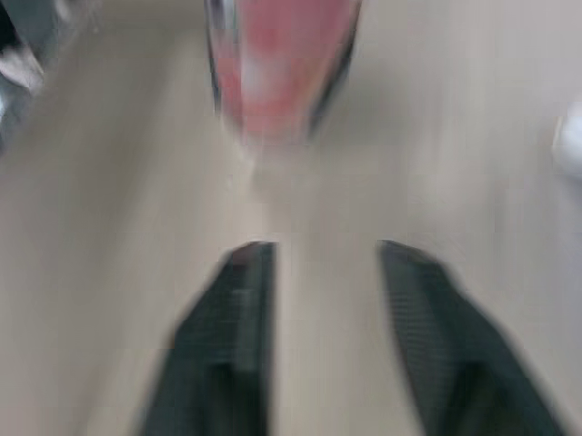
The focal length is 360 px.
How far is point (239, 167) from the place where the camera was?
251 millimetres

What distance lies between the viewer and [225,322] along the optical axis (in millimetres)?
62

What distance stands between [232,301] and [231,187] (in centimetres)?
18.4

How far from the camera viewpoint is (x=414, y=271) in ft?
0.244

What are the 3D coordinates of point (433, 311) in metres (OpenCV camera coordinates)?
(0.026, 0.017, 0.065)

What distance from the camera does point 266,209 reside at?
0.241 meters

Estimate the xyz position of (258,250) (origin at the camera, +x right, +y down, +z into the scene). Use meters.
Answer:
(-0.008, 0.008, 0.085)

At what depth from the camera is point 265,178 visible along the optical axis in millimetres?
251

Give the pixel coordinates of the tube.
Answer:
(281, 73)

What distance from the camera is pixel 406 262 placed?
0.079 m

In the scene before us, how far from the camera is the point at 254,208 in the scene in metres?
0.240

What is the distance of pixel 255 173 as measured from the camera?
0.252 metres
